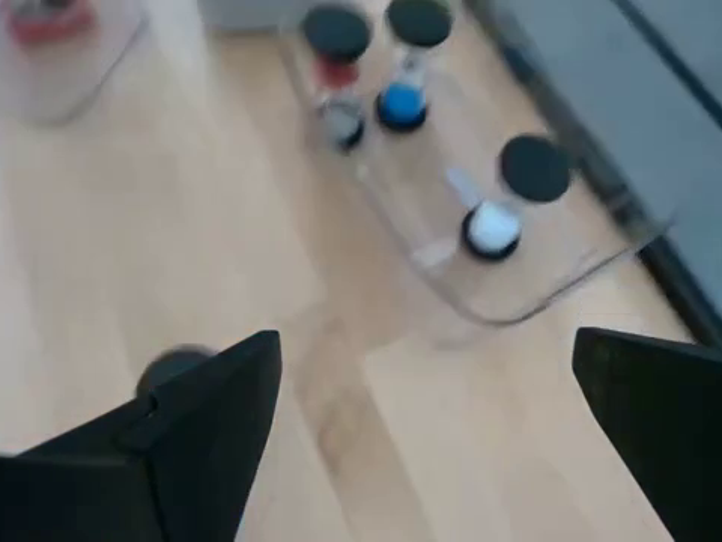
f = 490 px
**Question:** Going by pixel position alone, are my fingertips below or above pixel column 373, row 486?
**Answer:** above

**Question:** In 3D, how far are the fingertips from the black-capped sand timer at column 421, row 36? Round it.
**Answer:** 28 cm

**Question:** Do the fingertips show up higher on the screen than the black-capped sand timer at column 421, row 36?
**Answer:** no

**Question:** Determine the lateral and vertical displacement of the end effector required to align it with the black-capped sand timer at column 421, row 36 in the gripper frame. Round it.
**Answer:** 1 cm to the right, 9 cm up

